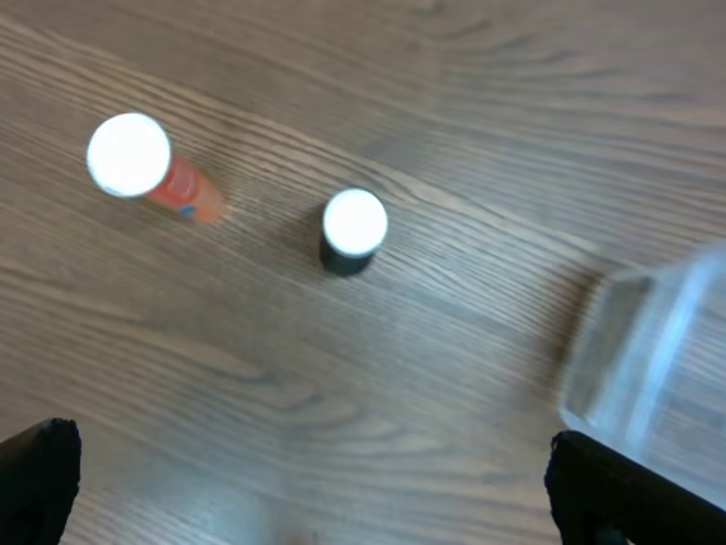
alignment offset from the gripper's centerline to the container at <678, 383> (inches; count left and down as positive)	[-10, 5]
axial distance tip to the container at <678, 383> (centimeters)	19
